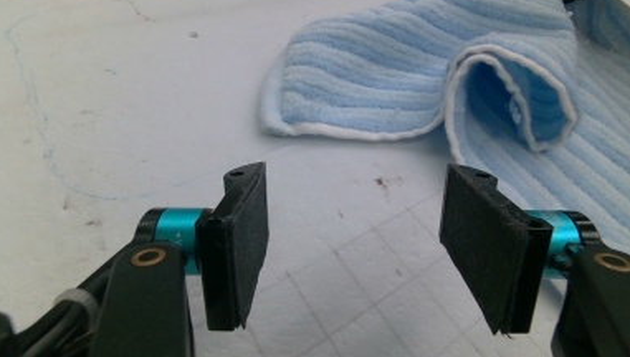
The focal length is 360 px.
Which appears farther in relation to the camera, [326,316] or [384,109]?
[384,109]

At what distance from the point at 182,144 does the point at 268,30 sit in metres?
0.122

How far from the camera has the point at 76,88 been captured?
180mm

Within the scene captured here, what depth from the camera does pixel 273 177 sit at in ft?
0.513

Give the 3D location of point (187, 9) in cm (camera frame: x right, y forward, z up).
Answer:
(-8.9, 25.0, 11.9)

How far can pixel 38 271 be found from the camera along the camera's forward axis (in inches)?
4.63

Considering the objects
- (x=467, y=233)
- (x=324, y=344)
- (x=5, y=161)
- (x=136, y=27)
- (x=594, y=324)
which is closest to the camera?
(x=594, y=324)

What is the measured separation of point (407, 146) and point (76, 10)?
22.5cm

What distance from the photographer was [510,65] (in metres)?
0.173

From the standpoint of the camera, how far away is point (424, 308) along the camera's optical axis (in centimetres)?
12.5

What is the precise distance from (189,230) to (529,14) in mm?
228

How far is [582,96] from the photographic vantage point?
238 millimetres

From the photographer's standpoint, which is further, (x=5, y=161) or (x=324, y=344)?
(x=5, y=161)

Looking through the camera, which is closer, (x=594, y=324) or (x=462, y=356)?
(x=594, y=324)

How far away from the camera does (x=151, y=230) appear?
77 mm

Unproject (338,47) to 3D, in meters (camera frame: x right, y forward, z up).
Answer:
(0.014, 0.207, 0.077)

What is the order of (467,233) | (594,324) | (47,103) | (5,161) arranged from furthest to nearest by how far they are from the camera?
1. (47,103)
2. (5,161)
3. (467,233)
4. (594,324)

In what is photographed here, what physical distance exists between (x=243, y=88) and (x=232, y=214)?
0.137 metres

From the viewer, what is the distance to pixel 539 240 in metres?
0.068

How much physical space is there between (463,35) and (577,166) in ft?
0.320

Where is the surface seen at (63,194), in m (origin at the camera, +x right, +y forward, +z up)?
(-0.096, 0.138, -0.006)

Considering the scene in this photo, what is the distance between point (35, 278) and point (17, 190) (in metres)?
0.041

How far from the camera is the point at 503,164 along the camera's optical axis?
0.594ft
